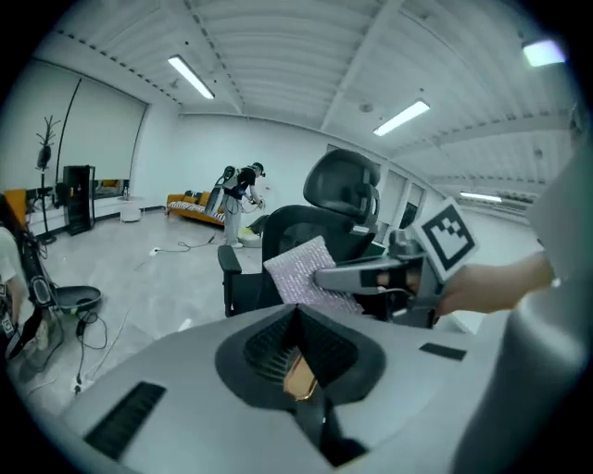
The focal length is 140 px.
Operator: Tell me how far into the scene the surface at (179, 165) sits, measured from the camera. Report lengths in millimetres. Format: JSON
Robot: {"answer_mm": 2791}
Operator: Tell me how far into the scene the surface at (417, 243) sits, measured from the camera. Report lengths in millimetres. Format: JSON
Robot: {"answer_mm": 125}
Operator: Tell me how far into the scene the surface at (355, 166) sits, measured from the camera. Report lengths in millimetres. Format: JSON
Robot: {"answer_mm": 368}
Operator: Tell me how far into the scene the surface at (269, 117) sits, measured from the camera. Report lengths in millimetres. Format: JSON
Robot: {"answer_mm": 2638}
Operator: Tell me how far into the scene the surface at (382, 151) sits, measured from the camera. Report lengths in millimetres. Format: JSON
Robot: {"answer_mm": 2951}
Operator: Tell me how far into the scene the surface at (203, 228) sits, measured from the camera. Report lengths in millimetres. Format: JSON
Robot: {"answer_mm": 2703}
